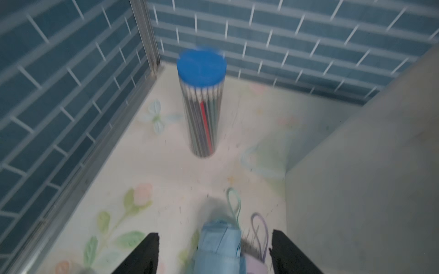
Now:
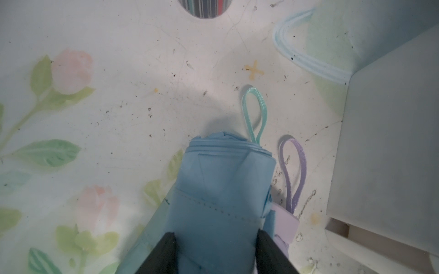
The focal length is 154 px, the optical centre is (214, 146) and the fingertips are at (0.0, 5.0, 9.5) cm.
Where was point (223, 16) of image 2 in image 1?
[213, 155]
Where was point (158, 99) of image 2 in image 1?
[184, 202]
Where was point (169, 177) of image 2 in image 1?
[191, 246]
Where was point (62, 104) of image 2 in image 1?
[137, 211]
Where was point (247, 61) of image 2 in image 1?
[228, 175]
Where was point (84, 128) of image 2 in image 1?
[147, 223]
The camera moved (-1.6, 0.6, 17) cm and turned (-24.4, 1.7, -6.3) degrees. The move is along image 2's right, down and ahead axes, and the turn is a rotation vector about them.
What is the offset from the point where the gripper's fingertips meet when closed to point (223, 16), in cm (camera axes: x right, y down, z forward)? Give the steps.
In image 1: (213, 155)
Lens distortion: small, but non-square pixels can throw off triangulation
Depth ~ 18.2 cm
Right of the camera ~ 1.1 cm
Down from the camera ~ -14.4 cm
Offset = (right, down, depth) - fingertips = (1.1, -14.4, 18.2) - (0.0, 5.0, 9.5) = (1.1, -19.4, 8.7) cm
Is that point where the fingertips would close? no
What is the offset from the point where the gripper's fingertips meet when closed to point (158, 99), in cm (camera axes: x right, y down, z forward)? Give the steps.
In image 1: (184, 202)
Lens distortion: small, but non-square pixels can throw off triangulation
Depth ~ 16.5 cm
Right of the camera ~ -6.1 cm
Down from the camera ~ -4.8 cm
Offset = (right, down, depth) - fingertips = (-6.1, -4.8, 16.5) - (0.0, 5.0, 9.5) = (-6.1, -9.8, 7.0) cm
Is that point where the fingertips would close? no
